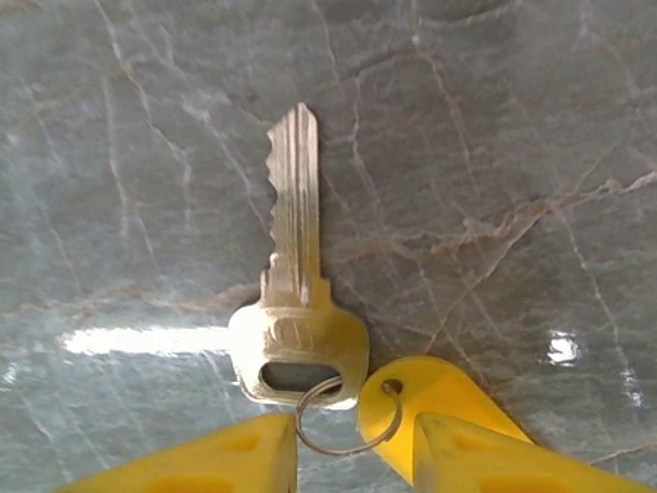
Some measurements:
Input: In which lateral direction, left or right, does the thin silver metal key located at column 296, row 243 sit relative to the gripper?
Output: left
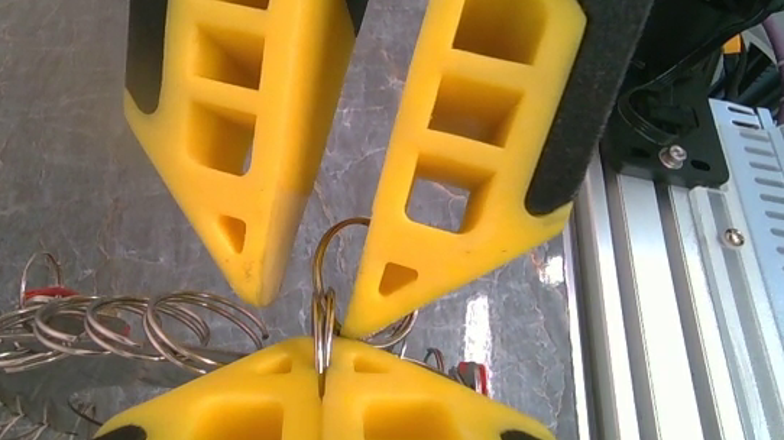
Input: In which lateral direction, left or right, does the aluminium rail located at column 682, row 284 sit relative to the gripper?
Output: right
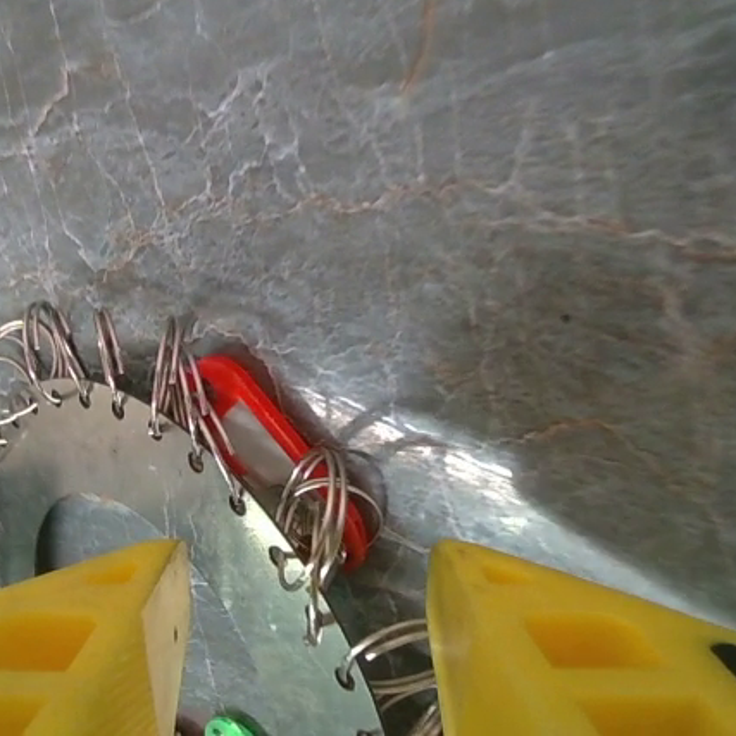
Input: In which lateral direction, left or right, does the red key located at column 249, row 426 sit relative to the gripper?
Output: left
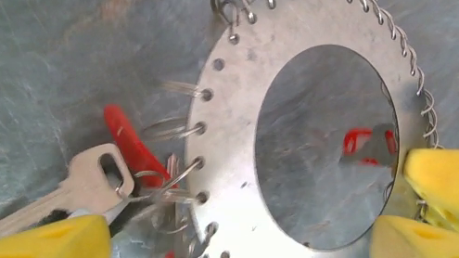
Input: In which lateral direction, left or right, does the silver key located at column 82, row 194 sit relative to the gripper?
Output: left
